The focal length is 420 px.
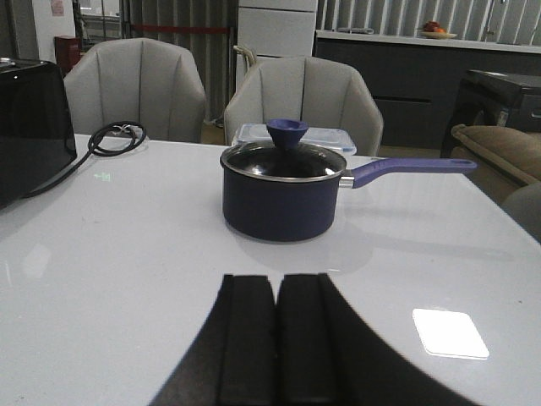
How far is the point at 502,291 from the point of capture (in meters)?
0.479

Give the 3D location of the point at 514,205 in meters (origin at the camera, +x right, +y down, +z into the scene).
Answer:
(0.424, 0.020, 0.723)

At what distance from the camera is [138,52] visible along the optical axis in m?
1.529

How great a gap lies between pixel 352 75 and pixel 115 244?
1.028 m

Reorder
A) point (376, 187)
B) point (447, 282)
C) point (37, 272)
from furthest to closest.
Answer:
1. point (376, 187)
2. point (447, 282)
3. point (37, 272)

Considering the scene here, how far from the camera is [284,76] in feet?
4.406

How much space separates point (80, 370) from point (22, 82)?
42.6 cm

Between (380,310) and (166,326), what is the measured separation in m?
0.215

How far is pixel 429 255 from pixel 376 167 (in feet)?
0.440

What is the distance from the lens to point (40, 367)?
33.6 centimetres

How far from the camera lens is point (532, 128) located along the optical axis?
69.28 inches

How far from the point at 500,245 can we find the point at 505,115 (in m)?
1.438

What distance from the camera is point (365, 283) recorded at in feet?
1.558

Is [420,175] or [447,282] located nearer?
[447,282]

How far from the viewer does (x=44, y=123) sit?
0.637 m

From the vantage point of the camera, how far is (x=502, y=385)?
0.351 meters

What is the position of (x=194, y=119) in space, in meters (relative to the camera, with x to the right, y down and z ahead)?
(-0.254, -0.256, 1.453)

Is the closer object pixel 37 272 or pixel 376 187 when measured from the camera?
pixel 37 272

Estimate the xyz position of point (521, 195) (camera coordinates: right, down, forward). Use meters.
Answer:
(0.438, 0.004, 0.727)

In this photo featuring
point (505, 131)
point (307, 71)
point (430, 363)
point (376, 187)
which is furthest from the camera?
point (505, 131)

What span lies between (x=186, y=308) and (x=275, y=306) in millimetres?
335

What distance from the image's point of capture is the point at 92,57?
1.475m

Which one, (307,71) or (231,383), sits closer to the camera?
(231,383)
